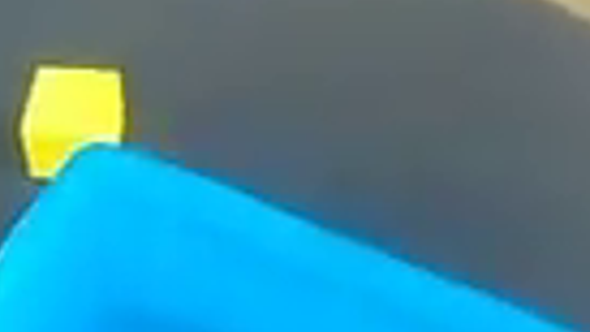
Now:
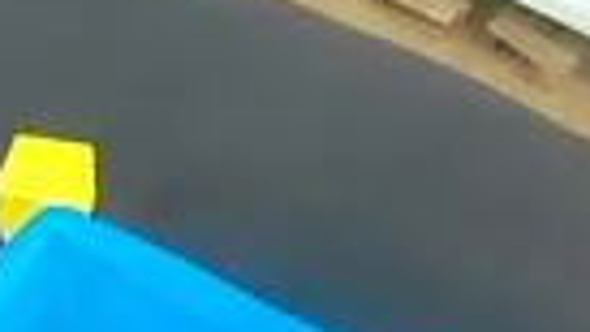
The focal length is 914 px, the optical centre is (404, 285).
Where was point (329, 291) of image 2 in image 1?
[369, 203]
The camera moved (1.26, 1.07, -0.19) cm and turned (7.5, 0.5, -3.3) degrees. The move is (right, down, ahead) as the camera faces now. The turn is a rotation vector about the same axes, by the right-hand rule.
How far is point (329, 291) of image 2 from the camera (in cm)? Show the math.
Same point in image 1: (369, 203)
Lens distortion: small
With the camera's turn undone = (369, 203) rotated by (-7.5, -0.5, 3.3) degrees = (362, 321)
Shift in x = 362 - 329 = 33 px
Pixels from centre = 362 - 404 = -42 px
Depth = (focal length * move right - pixels from centre * move ahead) / shift = (914 * 1.26 - (-42) * (-0.19)) / 33 = (1151.64 - 7.98) / 33 = 1143.66 / 33 = 34.7 cm
